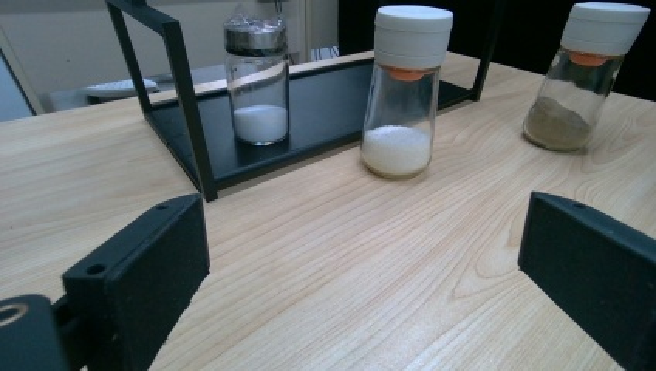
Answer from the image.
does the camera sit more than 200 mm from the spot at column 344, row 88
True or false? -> true
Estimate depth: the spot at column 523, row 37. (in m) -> approx. 0.822 m
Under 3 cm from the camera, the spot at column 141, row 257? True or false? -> false
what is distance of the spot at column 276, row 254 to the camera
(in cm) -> approx. 24.9 cm
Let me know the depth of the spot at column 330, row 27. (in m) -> approx. 1.882 m
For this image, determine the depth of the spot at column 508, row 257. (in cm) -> approx. 25.2 cm
